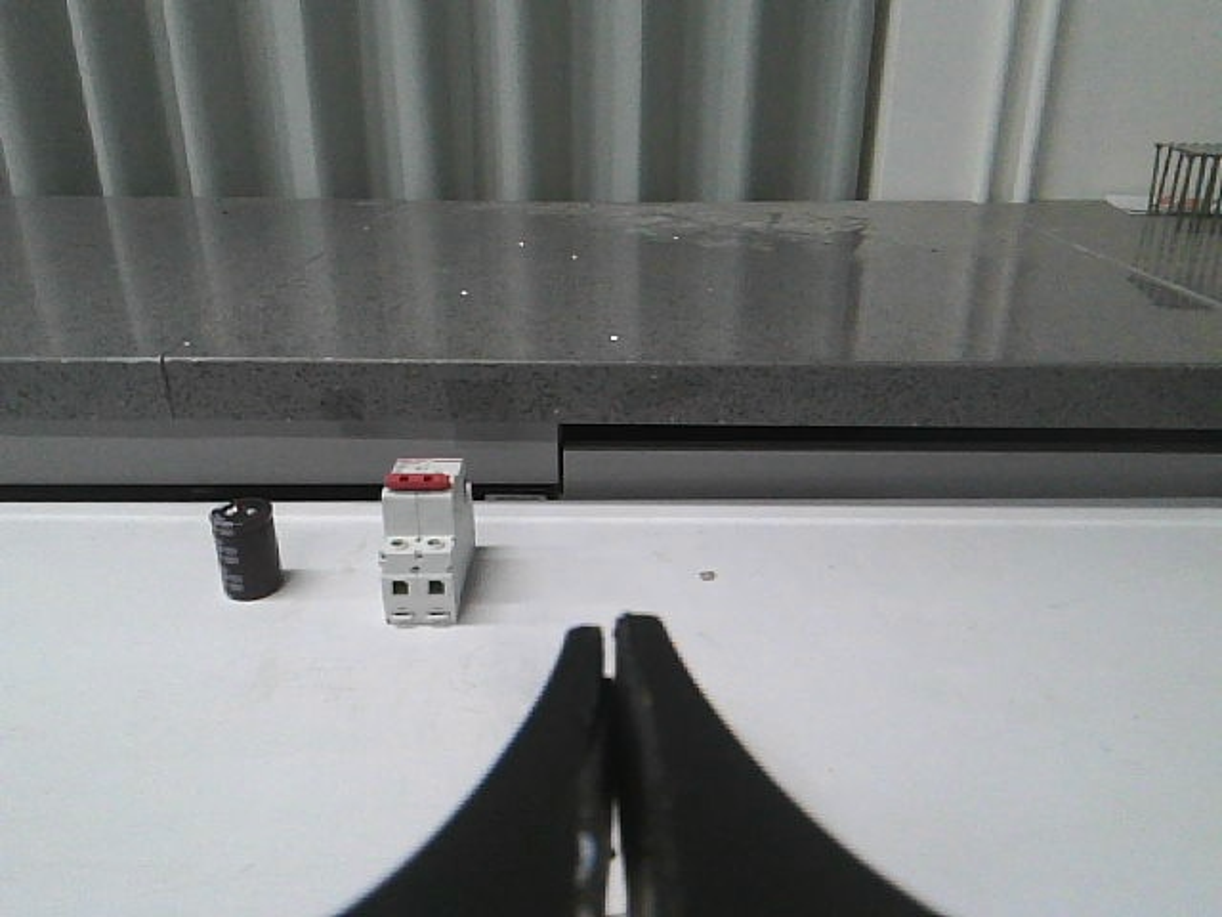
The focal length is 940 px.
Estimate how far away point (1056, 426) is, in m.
0.556
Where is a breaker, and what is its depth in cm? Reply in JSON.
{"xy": [426, 553], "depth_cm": 45.5}
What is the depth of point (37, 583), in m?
0.520
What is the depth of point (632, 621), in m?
0.112
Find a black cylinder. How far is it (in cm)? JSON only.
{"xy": [243, 530], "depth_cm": 47.6}
